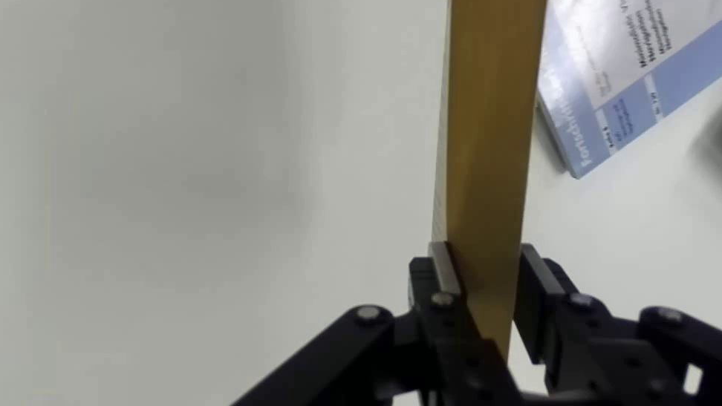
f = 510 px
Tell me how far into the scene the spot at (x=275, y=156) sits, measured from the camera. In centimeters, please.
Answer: 35.0 centimetres
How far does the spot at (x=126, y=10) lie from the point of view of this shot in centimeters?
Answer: 31.1 centimetres
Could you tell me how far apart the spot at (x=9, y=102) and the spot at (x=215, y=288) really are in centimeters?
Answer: 16.7 centimetres
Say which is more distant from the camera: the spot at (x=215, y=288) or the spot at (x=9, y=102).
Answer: the spot at (x=215, y=288)
